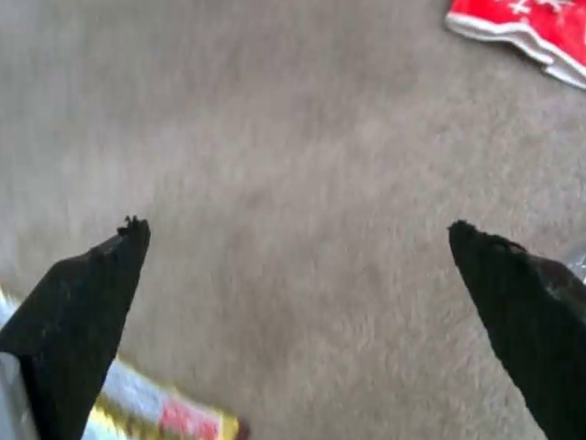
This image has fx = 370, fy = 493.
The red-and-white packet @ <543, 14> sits 14.3 inches from the camera.
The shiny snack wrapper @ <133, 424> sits 7.4 inches from the camera.
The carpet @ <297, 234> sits 10.2 inches from the camera.
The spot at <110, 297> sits 3.6 inches from the camera.
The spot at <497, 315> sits 4.0 inches from the camera.
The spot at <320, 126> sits 11.5 inches from the camera.
